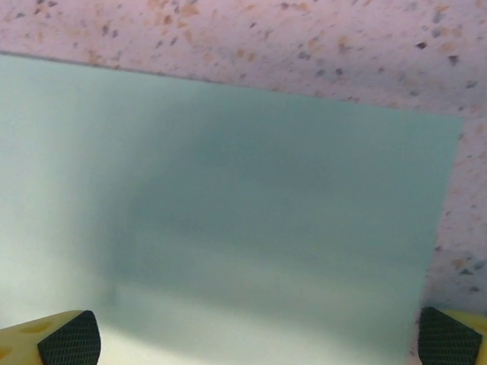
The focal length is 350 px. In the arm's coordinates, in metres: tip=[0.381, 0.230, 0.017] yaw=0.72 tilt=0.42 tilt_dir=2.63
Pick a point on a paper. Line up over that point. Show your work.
Paper: at (243, 233)
Going straight down, the gripper lands at: (262, 317)
Offset right in the picture ≈ -0.005 m
Offset up in the picture ≈ 0.024 m
Picture right, in the arm's axes = (cos(yaw), sin(yaw)) = (cos(0.72), sin(0.72)) = (0.752, 0.659)
Picture up, in the arm's axes = (-sin(yaw), cos(yaw)) = (-0.659, 0.752)
Move = offset right · picture right + offset up · picture up = -0.005 · (0.752, 0.659) + 0.024 · (-0.659, 0.752) = (-0.020, 0.015) m
New position = tip + move = (0.381, 0.230) + (-0.020, 0.015) = (0.361, 0.245) m
Distance to move = √((-0.020)² + 0.015²) = 0.025 m
Already lined up (within 0.02 m)? 0.025 ≥ 0.02, so no
